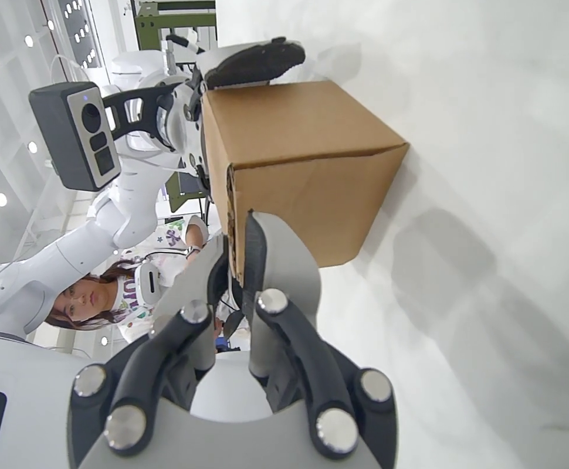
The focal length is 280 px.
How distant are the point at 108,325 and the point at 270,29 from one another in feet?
3.334

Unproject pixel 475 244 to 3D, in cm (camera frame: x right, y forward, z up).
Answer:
(6.8, 10.7, -0.3)

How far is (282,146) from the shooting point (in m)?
0.116

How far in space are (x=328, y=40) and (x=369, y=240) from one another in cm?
12.6

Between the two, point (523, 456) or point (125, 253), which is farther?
point (125, 253)

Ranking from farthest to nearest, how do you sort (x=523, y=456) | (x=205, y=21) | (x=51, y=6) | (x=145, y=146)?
(x=51, y=6) > (x=205, y=21) > (x=145, y=146) > (x=523, y=456)

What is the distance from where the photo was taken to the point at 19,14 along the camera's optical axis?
419.5 centimetres

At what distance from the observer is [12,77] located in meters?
4.168

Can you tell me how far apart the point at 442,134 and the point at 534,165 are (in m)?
0.036

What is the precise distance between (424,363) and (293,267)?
97mm

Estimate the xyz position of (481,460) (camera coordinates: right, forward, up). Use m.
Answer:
(0.082, 0.116, -0.093)

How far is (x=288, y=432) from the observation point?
0.196 ft

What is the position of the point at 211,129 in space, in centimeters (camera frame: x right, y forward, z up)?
(-3.9, 14.3, 5.6)

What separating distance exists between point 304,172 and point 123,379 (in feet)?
0.312

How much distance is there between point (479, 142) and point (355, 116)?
0.060m

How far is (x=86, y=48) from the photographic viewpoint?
5389 millimetres

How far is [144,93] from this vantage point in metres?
0.223

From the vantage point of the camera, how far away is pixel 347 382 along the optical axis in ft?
0.239

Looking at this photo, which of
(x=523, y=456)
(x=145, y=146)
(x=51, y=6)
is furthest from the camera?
(x=51, y=6)

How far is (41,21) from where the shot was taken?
4.737m

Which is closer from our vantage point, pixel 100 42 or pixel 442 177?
pixel 442 177

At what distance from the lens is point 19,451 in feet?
0.929
